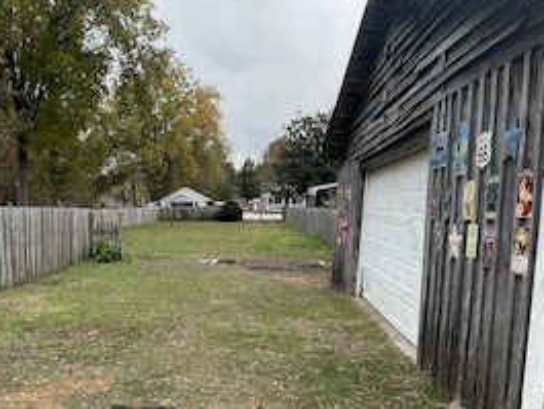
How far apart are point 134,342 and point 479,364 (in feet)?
12.7

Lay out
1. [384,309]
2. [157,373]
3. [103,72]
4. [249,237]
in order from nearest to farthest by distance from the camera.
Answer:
[157,373]
[384,309]
[103,72]
[249,237]

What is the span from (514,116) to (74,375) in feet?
14.3

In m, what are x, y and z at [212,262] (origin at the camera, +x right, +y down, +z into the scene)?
(-1.79, 1.71, 15.67)

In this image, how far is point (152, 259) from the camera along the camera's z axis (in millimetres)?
16160

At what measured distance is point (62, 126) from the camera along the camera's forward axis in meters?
20.5

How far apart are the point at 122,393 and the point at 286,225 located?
3234cm

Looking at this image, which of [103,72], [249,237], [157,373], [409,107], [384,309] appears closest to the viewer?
[157,373]

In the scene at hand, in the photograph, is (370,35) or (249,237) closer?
(370,35)

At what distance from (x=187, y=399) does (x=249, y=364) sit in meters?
1.27

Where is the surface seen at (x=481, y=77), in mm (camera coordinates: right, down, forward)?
(1627, -983, 4909)

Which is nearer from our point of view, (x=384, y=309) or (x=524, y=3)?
(x=524, y=3)

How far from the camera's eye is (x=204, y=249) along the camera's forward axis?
65.0 ft

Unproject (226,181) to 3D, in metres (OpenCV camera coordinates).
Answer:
(-6.04, -2.48, 68.77)

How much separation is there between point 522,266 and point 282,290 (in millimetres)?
7335

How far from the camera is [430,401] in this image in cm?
496

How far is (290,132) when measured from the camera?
51.6m

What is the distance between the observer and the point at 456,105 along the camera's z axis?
17.9 feet

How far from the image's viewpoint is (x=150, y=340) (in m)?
6.62

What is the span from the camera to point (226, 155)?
6717cm

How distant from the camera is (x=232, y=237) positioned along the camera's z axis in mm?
26261

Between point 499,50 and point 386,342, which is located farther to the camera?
point 386,342

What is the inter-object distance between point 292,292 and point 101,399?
259 inches
